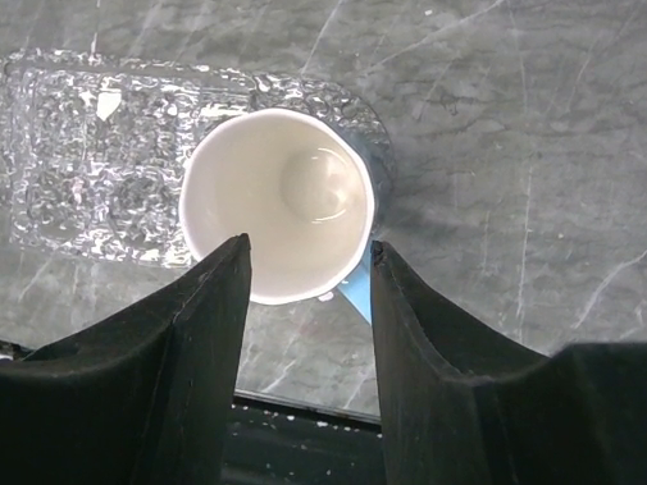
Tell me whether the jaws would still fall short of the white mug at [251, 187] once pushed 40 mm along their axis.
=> Yes.
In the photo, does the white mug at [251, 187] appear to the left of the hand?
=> Yes.
